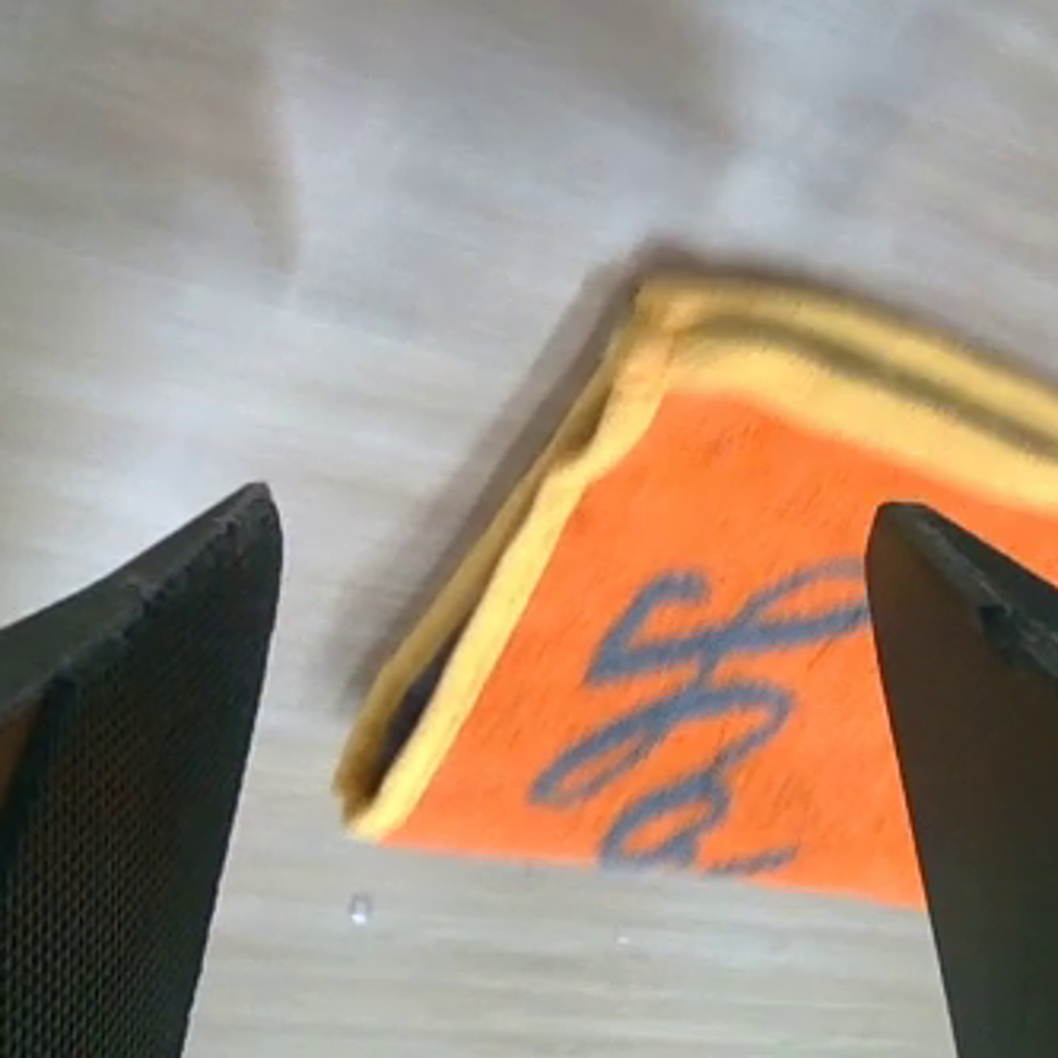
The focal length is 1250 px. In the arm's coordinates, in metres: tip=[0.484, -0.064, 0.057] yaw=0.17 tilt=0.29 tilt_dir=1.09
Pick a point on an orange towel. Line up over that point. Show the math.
Orange towel: pixel (633, 684)
Spot straight below the gripper: (538, 325)
Error right in the image: about 0.014 m
Error up in the image: about -0.077 m
Image right, in the arm's axes = (cos(yaw), sin(yaw)) = (cos(0.17), sin(0.17)) = (0.986, 0.169)
Image up, in the arm's axes = (-sin(yaw), cos(yaw)) = (-0.169, 0.986)
Move = error right * image right + error up * image up = 0.014 * (0.986, 0.169) + (-0.077) * (-0.169, 0.986) = (0.027, -0.074) m
Target = tip + move = (0.484, -0.064) + (0.027, -0.074) = (0.511, -0.138) m
Length of the move = sqrt(0.027^2 + (-0.074)^2) = 0.079 m
Lined up before moving (within 0.02 m)? 0.079 >= 0.02, so no
